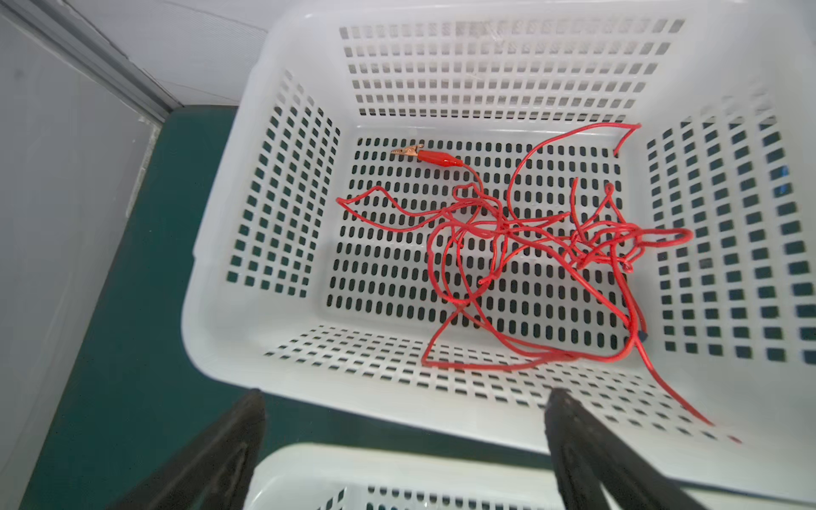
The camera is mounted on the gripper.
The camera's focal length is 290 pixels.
Work out how much the end effector should move sideways and vertically to point at the white basket near (471, 77).
64 mm to the right / 99 mm up

What is the remaining forward travel for the fingers to reach the white basket near (471, 77)?
222 mm

